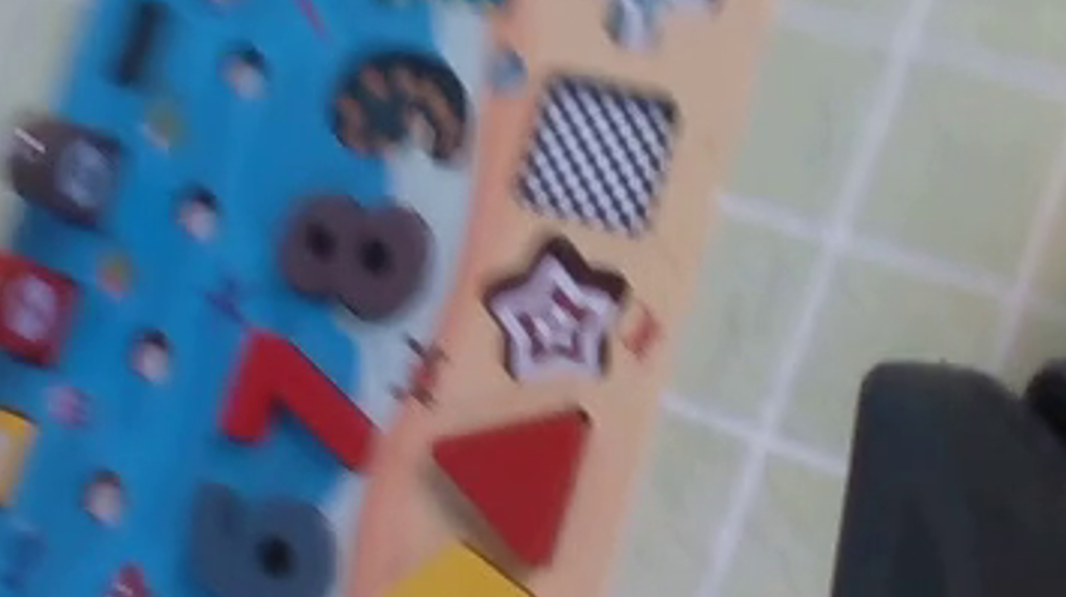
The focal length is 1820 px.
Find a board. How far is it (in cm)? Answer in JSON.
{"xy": [262, 160], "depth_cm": 47.4}
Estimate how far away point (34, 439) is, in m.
0.475
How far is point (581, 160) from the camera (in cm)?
44.1
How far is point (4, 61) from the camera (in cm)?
52.6
